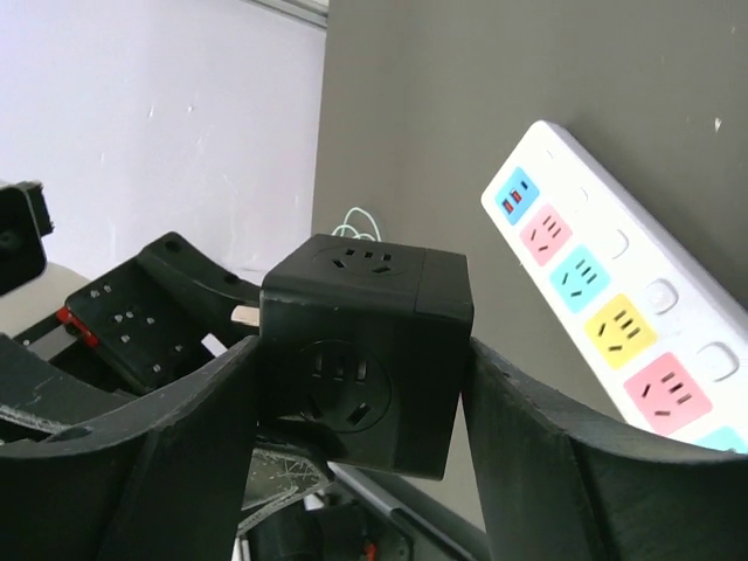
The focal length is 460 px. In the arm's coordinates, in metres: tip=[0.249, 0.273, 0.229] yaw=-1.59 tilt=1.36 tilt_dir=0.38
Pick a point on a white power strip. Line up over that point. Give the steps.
White power strip: pixel (660, 333)
Going straight down, the gripper lands at: (670, 367)
Offset right in the picture ≈ -0.001 m
Offset up in the picture ≈ 0.019 m
Picture right, in the arm's axes = (cos(yaw), sin(yaw)) = (cos(-1.59), sin(-1.59)) = (-0.019, -1.000)
Picture up, in the arm's axes = (-sin(yaw), cos(yaw)) = (1.000, -0.019)
Move = offset right × picture right + offset up × picture up = -0.001 × (-0.019, -1.000) + 0.019 × (1.000, -0.019) = (0.019, 0.001) m
New position = tip + move = (0.249, 0.273) + (0.019, 0.001) = (0.268, 0.274) m
Distance to move = √(0.019² + 0.001²) = 0.019 m
Already lined up (within 0.02 m)? 0.019 < 0.02, so yes
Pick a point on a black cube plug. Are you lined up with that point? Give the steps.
Black cube plug: pixel (367, 320)
Going straight down, the gripper lands at: (670, 367)
Offset right in the picture ≈ 0.025 m, ignoring height (the point only appears left of the landing spot because of the viewpoint)
Offset up in the picture ≈ 0.004 m
Picture right, in the arm's axes = (cos(yaw), sin(yaw)) = (cos(-1.59), sin(-1.59)) = (-0.019, -1.000)
Picture up, in the arm's axes = (-sin(yaw), cos(yaw)) = (1.000, -0.019)
Move = offset right × picture right + offset up × picture up = 0.025 × (-0.019, -1.000) + 0.004 × (1.000, -0.019) = (0.004, -0.025) m
New position = tip + move = (0.249, 0.273) + (0.004, -0.025) = (0.253, 0.248) m
Distance to move = √(0.004² + (-0.025)²) = 0.025 m
Lined up (within 0.02 m)? 0.025 ≥ 0.02, so no
